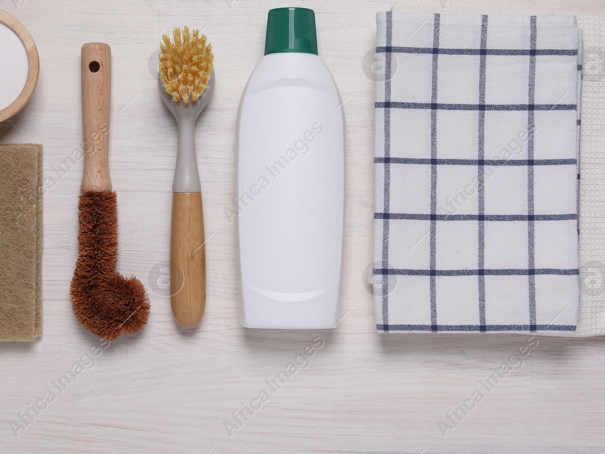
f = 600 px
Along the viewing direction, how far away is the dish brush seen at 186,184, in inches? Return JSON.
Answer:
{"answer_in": 19.1}
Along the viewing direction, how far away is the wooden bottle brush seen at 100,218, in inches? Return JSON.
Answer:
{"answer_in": 19.2}
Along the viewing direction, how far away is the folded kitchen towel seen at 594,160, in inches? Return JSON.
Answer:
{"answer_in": 19.8}
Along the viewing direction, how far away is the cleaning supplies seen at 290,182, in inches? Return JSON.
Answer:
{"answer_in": 18.6}
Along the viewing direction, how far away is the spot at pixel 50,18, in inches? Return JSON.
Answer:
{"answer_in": 20.2}
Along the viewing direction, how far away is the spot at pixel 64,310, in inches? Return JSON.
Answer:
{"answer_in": 20.0}
